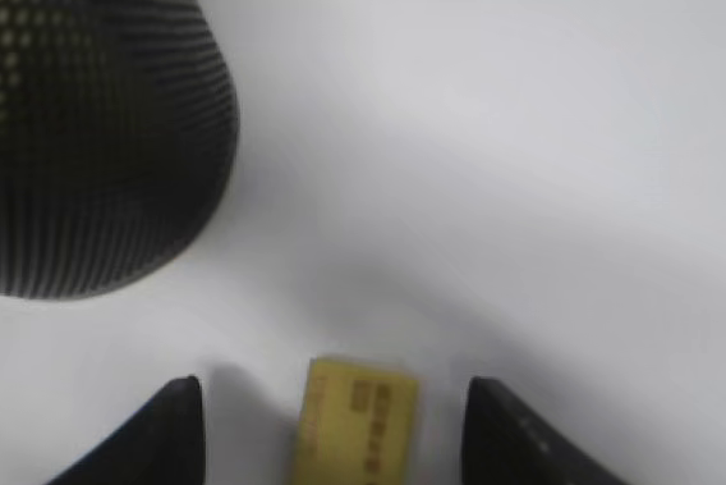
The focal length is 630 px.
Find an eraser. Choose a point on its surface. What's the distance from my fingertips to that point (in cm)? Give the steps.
Where the fingertips would meet: at (328, 421), depth ≈ 12.0 cm
Eraser: at (352, 454), depth ≈ 11.8 cm
Ahead = object depth - fingertip depth = 11.8 - 12.0 = -0.2 cm
Right of the fingertips ≈ 0.4 cm
Down from the fingertips ≈ 0.6 cm
Straight-line distance = √(ahead² + right² + down²) = √((-0.2)² + 0.4² + 0.6²) = 0.7 cm
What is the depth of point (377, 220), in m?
0.136
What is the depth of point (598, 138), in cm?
13.6
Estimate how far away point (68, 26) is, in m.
0.070
